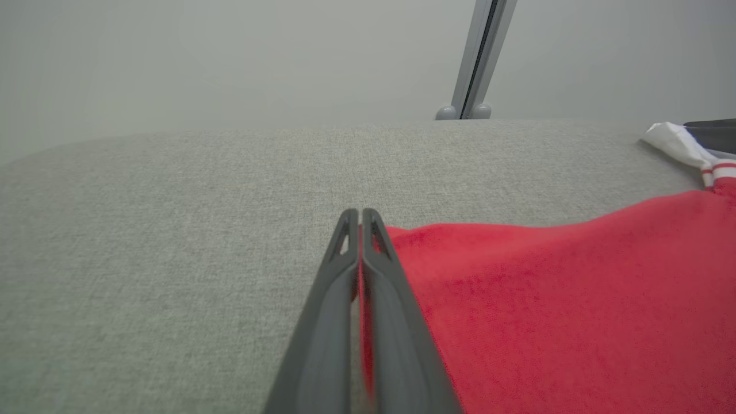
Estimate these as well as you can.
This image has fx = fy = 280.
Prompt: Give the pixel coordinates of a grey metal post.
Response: (480, 58)

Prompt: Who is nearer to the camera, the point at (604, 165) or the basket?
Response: No basket in view, so I can't say.

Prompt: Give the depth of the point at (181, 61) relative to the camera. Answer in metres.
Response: The distance between the lens and the point at (181, 61) is 0.436 m.

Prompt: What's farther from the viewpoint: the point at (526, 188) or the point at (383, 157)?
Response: Between the point at (526, 188) and the point at (383, 157), the more distant from the lens is the point at (383, 157).

